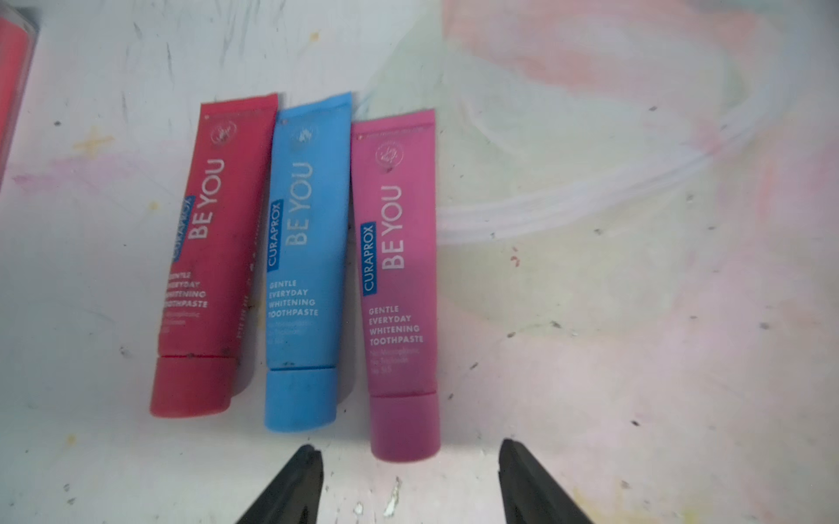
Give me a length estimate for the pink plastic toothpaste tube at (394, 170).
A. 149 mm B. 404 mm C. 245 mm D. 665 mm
A. 149 mm
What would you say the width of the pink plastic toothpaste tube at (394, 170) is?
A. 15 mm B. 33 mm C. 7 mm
B. 33 mm
